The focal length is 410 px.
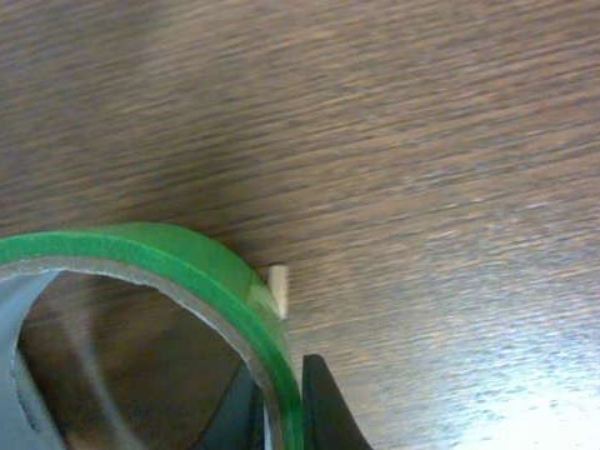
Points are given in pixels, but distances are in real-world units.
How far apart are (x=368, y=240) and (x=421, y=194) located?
0.02 meters

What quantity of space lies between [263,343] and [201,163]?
76mm

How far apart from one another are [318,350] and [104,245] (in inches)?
3.12

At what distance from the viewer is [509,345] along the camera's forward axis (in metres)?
0.12

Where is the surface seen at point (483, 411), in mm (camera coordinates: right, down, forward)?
(55, 56, 124)

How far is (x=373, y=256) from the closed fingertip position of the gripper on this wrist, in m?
0.05

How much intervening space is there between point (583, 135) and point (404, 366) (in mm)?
87

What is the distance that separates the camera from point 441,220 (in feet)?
0.41

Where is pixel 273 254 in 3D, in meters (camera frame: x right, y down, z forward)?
(-0.009, 0.009, 0.129)

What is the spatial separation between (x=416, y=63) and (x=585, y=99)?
0.05m

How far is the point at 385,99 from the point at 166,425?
0.13 meters

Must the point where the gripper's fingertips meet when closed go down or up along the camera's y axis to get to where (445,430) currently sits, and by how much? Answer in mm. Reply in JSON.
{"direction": "down", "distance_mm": 28}

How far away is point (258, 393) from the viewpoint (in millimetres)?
74

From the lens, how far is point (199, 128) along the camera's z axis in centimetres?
13.1

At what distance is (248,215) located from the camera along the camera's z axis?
0.426 ft

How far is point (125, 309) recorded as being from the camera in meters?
0.13

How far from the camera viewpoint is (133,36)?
133mm

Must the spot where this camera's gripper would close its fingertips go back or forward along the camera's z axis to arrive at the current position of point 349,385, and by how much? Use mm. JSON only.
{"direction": "forward", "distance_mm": 32}

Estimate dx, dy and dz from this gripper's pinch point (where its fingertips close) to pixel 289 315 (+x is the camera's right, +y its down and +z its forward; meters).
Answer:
(0.000, -0.006, 0.034)

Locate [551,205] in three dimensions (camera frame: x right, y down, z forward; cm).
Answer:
(7.4, -0.6, 12.2)

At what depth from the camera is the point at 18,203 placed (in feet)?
0.45

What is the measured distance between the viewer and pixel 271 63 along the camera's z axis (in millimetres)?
129
